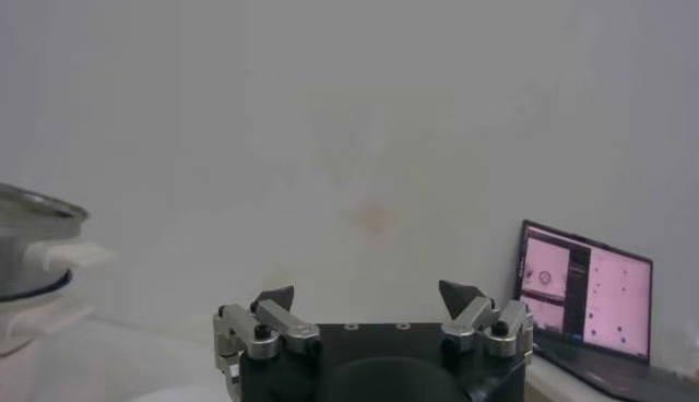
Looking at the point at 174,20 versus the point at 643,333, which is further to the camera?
the point at 643,333

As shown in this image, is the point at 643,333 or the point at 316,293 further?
the point at 643,333

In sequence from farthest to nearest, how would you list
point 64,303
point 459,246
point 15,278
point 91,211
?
point 459,246
point 91,211
point 64,303
point 15,278

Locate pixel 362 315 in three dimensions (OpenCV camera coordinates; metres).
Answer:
(0.017, 0.218, 0.719)

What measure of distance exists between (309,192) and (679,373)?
933 mm

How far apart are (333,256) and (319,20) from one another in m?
0.475

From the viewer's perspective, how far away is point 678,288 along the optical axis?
2.823 ft

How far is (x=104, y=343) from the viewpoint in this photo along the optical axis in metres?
0.565

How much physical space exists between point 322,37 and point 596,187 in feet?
2.305

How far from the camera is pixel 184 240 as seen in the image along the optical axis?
660mm

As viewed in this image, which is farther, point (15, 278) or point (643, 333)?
point (643, 333)

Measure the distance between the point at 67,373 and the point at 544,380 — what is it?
64.9 centimetres

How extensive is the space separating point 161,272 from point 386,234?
426 millimetres

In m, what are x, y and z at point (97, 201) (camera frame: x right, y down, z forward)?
(-0.458, -0.007, 0.643)

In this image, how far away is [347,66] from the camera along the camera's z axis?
2.397 ft

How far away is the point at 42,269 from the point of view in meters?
0.313

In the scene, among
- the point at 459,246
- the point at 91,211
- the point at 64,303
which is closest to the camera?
the point at 64,303

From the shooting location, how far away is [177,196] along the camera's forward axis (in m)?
0.670

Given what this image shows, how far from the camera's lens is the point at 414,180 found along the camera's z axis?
748 mm

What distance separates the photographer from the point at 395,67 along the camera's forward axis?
74.9 cm

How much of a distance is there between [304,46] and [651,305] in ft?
3.139

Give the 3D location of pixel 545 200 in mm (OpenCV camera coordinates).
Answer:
(431, -11, 809)

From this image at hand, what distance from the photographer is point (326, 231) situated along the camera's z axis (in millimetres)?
710
